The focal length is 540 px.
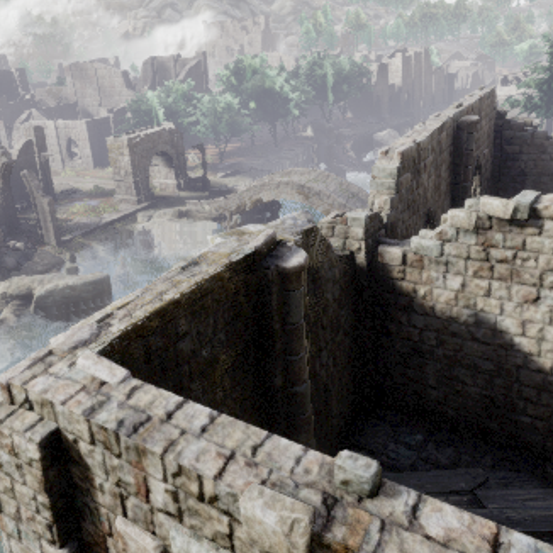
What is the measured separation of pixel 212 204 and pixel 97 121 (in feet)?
87.0

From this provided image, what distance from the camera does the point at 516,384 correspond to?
13.6 metres

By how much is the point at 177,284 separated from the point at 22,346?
24589mm

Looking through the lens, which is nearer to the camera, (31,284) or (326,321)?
(326,321)

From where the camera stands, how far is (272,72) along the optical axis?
232 feet

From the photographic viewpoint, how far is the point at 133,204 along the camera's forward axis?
48401 mm

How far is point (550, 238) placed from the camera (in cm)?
1184

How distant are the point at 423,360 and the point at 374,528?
10.8 metres

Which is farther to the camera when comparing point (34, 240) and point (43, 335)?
point (34, 240)

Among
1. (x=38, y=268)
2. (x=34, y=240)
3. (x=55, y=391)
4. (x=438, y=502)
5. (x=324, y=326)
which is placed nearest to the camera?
(x=438, y=502)

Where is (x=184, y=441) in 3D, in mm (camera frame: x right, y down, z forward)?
(-869, 1500, 5130)

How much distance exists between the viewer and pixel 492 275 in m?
12.8

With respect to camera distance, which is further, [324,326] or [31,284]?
[31,284]

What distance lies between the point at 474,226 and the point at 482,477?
19.1ft

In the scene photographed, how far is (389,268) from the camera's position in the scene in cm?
1410

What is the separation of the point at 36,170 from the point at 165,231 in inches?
651

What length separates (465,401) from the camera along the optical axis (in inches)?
569

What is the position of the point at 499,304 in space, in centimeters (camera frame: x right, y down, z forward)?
(514, 58, 1302)

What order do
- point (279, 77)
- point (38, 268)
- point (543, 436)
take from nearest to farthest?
1. point (543, 436)
2. point (38, 268)
3. point (279, 77)

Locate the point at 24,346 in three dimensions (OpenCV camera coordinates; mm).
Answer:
(-13677, 3690, 29074)

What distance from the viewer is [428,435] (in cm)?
1493

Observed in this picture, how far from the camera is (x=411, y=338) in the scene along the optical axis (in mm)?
14557

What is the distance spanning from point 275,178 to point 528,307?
3650cm
